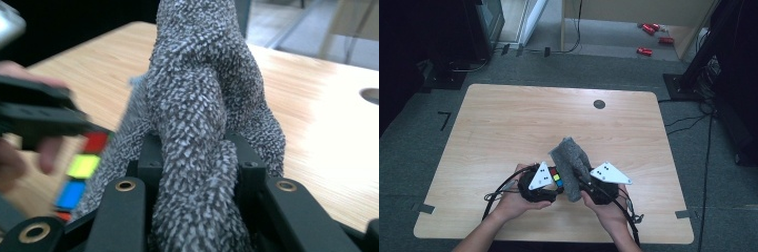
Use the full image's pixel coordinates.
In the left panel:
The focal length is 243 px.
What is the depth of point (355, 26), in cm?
123.2
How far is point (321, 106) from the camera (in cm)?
33.7
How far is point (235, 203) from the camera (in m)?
0.076
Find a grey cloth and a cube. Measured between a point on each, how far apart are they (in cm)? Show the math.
Grey cloth: at (204, 111), depth ≈ 7.8 cm
Cube: at (81, 166), depth ≈ 13.6 cm
Difference in the image plane ≈ 6.6 cm
Depth difference = 13.6 - 7.8 = 5.8 cm
Total distance = sqrt(difference in the image plane^2 + depth difference^2) = sqrt(6.6^2 + 5.8^2) = 8.8 cm
